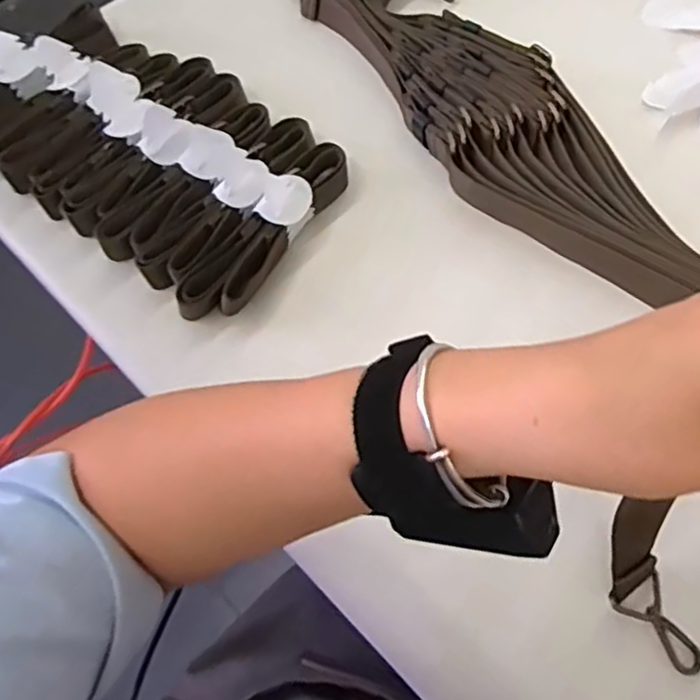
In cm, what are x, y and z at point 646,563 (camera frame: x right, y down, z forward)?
(19.7, 14.1, 43.8)

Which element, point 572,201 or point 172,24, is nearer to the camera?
point 572,201

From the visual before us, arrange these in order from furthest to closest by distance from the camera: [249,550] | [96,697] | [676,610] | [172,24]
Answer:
[172,24] > [676,610] > [249,550] > [96,697]

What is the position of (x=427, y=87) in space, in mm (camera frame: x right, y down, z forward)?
(74, -253, 611)

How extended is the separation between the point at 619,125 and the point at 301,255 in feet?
1.10

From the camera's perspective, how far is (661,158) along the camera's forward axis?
59.4 centimetres

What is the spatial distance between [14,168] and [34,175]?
20 millimetres

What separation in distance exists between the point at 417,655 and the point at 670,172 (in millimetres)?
466

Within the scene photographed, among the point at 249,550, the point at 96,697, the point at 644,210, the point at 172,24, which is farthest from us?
the point at 172,24

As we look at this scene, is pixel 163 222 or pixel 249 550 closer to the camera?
pixel 249 550

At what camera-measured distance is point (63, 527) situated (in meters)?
0.28

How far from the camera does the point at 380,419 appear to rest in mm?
249

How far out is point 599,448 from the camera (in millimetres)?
204

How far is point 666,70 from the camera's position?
25.02 inches

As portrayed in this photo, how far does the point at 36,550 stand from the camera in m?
0.27

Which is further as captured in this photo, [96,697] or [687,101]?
[687,101]

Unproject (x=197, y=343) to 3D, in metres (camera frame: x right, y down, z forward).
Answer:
(-0.120, -0.008, 0.556)

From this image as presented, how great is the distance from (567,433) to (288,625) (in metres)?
0.45

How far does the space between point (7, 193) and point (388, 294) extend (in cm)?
36.7

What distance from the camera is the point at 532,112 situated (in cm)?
58.4

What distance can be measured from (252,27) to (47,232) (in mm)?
411

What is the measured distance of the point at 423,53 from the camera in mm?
631

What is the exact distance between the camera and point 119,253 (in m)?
0.59
